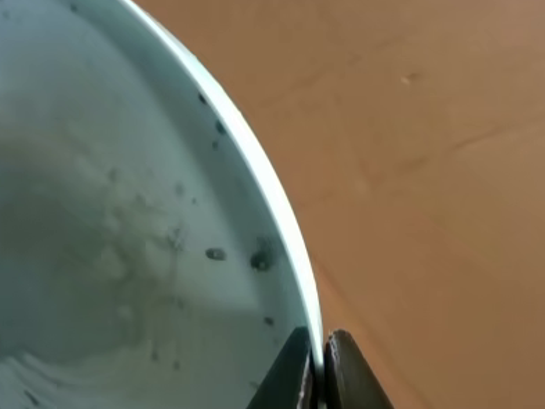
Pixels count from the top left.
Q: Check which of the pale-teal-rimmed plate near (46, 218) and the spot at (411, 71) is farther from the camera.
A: Of the pale-teal-rimmed plate near (46, 218) and the spot at (411, 71), the one farther from the camera is the spot at (411, 71).
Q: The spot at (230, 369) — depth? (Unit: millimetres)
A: The spot at (230, 369) has a depth from the camera of 113 millimetres.
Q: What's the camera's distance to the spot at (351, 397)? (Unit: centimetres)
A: From where the picture was taken, the spot at (351, 397) is about 6 centimetres away.
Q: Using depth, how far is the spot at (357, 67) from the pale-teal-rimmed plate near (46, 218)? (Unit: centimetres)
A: Straight-line distance, the spot at (357, 67) to the pale-teal-rimmed plate near (46, 218): 40 centimetres.
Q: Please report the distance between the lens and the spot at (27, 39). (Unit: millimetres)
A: In this image, the depth of the spot at (27, 39) is roughly 111 millimetres.
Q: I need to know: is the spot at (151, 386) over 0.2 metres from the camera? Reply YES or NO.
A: NO
